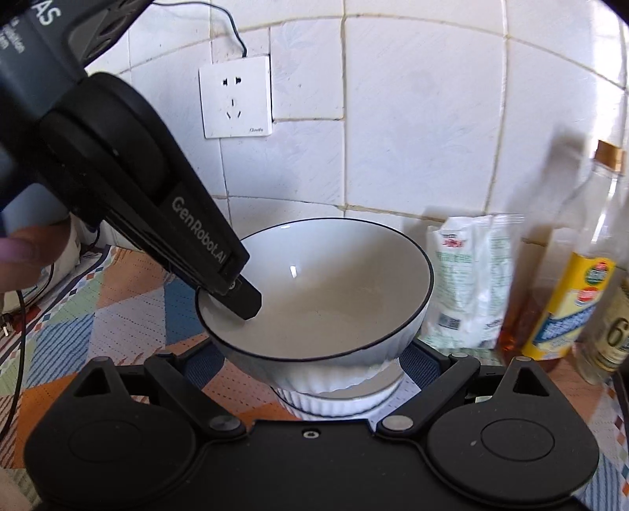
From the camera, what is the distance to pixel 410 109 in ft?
0.756

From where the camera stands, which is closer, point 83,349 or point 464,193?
point 464,193

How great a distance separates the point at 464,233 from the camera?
9.97 inches

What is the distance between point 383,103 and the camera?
9.28 inches

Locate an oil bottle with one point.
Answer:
[581, 283]

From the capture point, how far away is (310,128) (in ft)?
0.899

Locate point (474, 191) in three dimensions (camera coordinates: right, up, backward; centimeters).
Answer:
(16.3, 8.1, -25.2)

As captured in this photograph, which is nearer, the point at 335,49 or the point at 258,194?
the point at 335,49

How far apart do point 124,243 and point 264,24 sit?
46.3 centimetres

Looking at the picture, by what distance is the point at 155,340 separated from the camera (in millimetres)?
323

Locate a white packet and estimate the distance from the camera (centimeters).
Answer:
(471, 283), 25.4 centimeters

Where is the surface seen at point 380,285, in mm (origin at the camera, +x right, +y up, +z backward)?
(37, -7, -154)

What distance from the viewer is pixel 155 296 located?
1.285 feet

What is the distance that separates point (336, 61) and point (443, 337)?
0.299 metres

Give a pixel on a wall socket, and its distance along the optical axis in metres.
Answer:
(235, 98), 0.271 metres

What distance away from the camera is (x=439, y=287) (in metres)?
0.272

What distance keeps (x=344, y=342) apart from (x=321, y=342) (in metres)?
0.011

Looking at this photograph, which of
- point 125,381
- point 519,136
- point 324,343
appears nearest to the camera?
point 125,381

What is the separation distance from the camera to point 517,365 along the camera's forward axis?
0.245 feet

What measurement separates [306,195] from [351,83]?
0.440 ft

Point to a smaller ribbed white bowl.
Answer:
(337, 397)
